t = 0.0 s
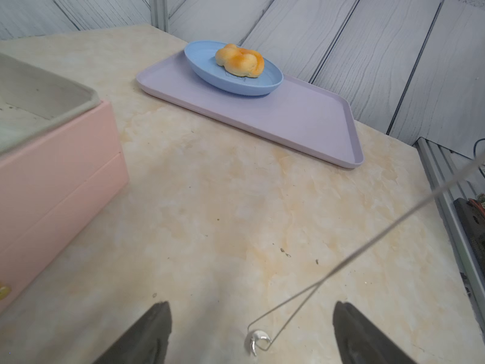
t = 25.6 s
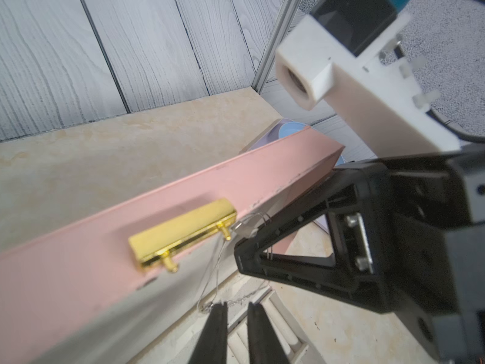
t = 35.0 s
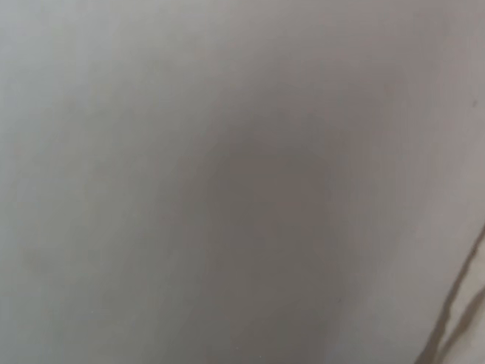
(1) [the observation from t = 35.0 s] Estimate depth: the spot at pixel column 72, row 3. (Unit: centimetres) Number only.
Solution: 5.0
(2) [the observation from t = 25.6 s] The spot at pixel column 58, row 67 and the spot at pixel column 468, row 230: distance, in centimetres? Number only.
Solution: 42.2
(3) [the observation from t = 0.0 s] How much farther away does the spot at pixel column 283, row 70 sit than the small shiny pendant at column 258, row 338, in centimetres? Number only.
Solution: 38.5
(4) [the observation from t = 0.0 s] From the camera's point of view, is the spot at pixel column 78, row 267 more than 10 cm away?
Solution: yes
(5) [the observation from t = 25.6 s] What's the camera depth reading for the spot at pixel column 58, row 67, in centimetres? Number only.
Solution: 27.6
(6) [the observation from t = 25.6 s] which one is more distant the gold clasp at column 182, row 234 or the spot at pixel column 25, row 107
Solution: spot at pixel column 25, row 107
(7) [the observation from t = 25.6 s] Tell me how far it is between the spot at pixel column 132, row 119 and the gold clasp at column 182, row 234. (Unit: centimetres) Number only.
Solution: 40.9
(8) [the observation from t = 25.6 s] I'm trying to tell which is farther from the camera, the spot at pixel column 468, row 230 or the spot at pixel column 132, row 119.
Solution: spot at pixel column 132, row 119
